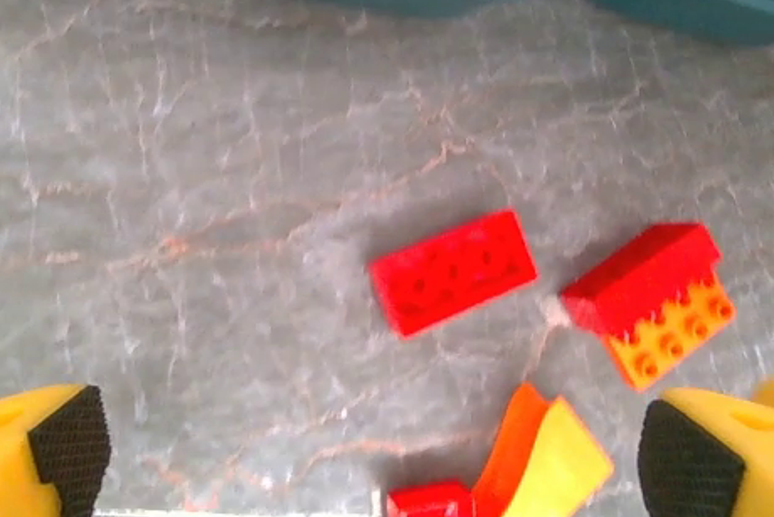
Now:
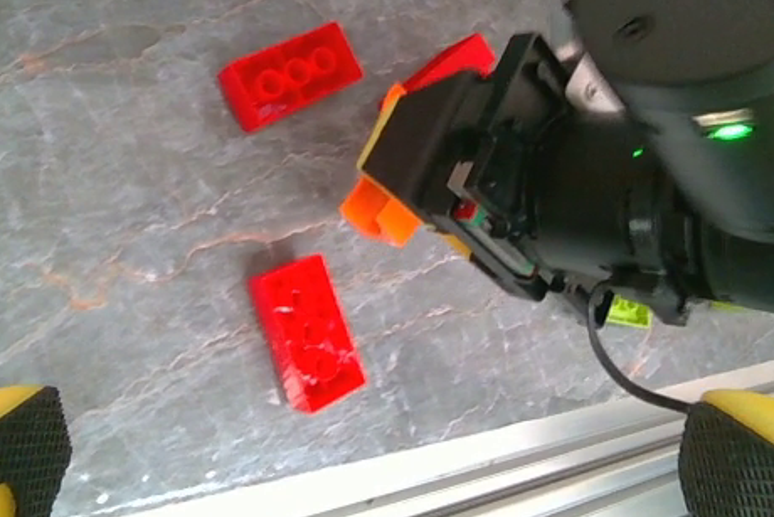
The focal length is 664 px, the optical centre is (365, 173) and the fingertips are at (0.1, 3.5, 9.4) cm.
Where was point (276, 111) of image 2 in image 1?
[426, 316]
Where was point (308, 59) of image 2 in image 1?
[472, 257]
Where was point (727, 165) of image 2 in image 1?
out of view
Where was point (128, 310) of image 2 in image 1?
out of view
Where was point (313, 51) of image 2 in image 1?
[479, 248]
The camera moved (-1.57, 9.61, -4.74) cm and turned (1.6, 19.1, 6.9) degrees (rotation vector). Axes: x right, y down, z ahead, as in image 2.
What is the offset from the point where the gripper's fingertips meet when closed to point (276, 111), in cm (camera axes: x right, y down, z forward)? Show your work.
Same point in image 1: (426, 316)
Lens distortion: small
Corrected for the turn = (426, 316) rotated by (-1.6, -19.1, -6.9) degrees = (220, 344)
Parallax in y = 344 - 111 = 233 px
Pixels from centre = 344 - 173 = 171 px
Depth = (focal length × move down - pixels from centre × move ahead) / parallax = (664 × 9.61 - 171 × (-4.74)) / 233 = (6381.04 - (-810.54)) / 233 = 7191.58 / 233 = 30.9 cm
Right of the camera = (x - centre x) × depth / focal length = (276 - 365) × 30.9 / 664 = -4.1 cm
Down from the camera = (y - centre y) × depth / focal length = (111 - 173) × 30.9 / 664 = -2.9 cm
From the fingertips = (right, down, depth) - fingertips = (-4.1, -2.9, 30.9) - (0.1, 3.5, 9.4) = (-4.2, -6.4, 21.5) cm
Between the fingers? no
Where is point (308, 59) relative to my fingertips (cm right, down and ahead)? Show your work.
Same point in image 1: (472, 257)
Lens distortion: small
Corrected for the turn = (472, 257) rotated by (-1.6, -19.1, -6.9) degrees = (260, 276)
Parallax in y = 276 - 59 = 217 px
Pixels from centre = 276 - 173 = 103 px
Depth = (focal length × move down - pixels from centre × move ahead) / parallax = (664 × 9.61 - 103 × (-4.74)) / 217 = (6381.04 - (-488.22)) / 217 = 6869.26 / 217 = 31.7 cm
Right of the camera = (x - centre x) × depth / focal length = (308 - 365) × 31.7 / 664 = -2.7 cm
Down from the camera = (y - centre y) × depth / focal length = (59 - 173) × 31.7 / 664 = -5.4 cm
From the fingertips = (right, down, depth) - fingertips = (-2.7, -5.4, 31.7) - (0.1, 3.5, 9.4) = (-2.8, -8.9, 22.3) cm
Between the fingers? no
